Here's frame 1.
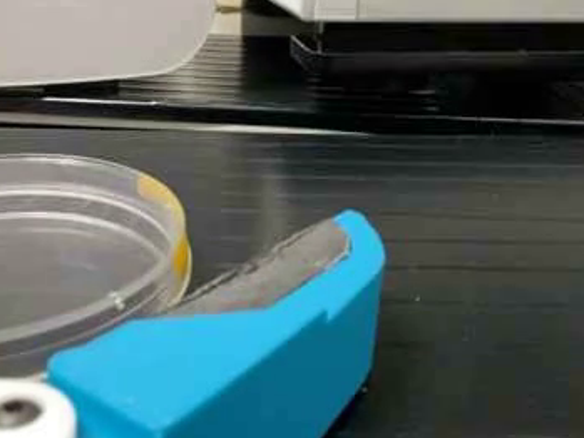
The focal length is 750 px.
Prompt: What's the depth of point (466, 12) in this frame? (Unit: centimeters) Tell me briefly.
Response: It's roughly 34.1 centimeters from the lens.

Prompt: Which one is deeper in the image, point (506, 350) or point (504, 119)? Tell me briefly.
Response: I'd go with point (504, 119).

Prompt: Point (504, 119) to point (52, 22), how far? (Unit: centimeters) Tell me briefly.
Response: I get 21.7 centimeters.

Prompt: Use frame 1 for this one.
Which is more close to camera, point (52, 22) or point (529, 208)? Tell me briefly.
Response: Point (529, 208) is in front.

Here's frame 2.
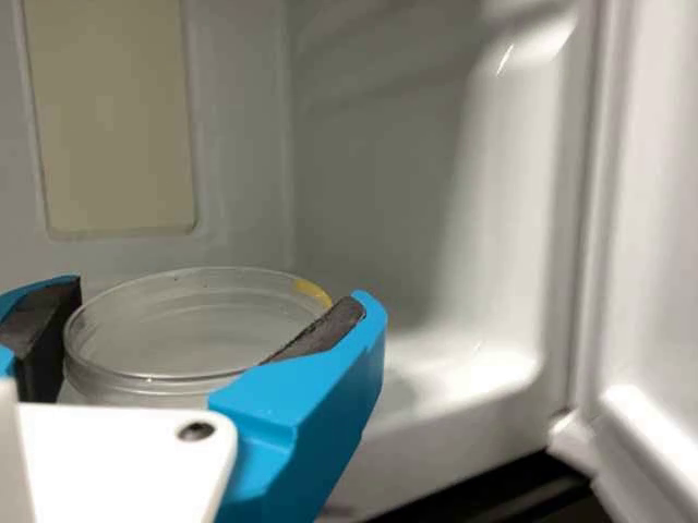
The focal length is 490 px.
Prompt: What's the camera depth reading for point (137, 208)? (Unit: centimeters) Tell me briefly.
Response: Approximately 37.1 centimeters.

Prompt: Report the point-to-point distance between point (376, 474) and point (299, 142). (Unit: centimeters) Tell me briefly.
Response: About 28.9 centimeters.

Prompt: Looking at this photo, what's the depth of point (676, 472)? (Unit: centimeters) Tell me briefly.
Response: Roughly 15.1 centimeters from the viewpoint.

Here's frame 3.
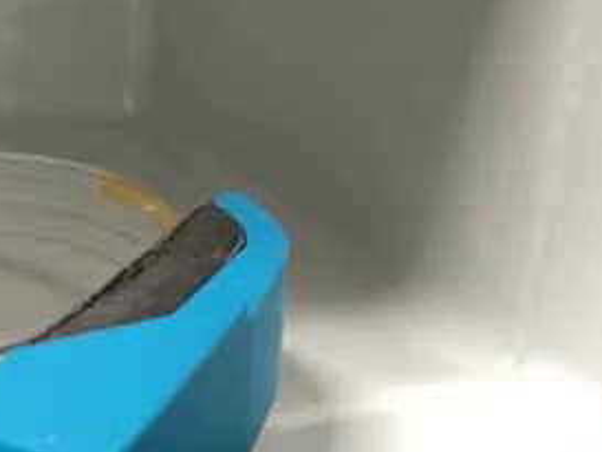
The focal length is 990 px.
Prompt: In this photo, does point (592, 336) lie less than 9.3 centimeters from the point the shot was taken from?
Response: no

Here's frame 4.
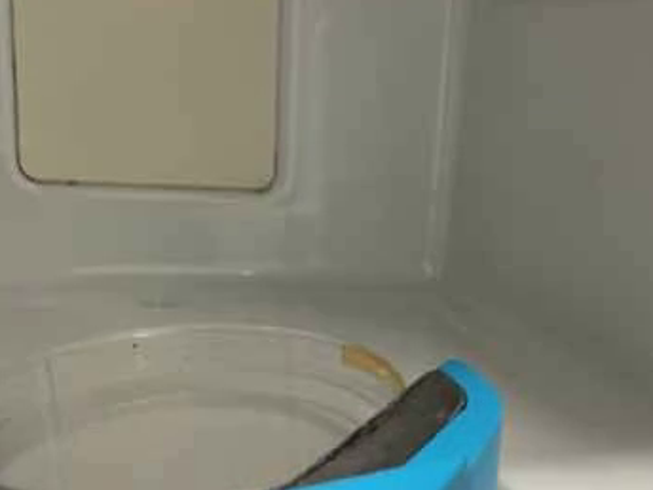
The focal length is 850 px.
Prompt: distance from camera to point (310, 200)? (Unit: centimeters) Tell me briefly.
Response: Estimated at 39.3 centimeters.

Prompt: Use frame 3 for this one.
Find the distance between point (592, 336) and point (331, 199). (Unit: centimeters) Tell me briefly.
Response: Looks like 10.7 centimeters.

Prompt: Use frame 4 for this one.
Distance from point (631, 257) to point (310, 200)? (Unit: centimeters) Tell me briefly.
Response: roughly 16.9 centimeters

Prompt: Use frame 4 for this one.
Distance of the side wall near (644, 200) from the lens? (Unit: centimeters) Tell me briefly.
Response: It's 25.4 centimeters away.

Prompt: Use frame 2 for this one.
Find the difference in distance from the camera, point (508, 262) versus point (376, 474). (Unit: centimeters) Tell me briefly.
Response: by 3.2 centimeters

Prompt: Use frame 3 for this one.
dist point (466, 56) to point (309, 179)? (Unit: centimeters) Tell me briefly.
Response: 8.7 centimeters

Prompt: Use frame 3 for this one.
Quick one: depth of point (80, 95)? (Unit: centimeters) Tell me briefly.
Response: The camera is 40.4 centimeters from point (80, 95).

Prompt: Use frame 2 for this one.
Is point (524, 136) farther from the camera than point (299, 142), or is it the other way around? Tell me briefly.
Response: point (299, 142)

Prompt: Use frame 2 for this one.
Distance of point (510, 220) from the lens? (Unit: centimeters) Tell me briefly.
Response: Somewhere near 20.3 centimeters.

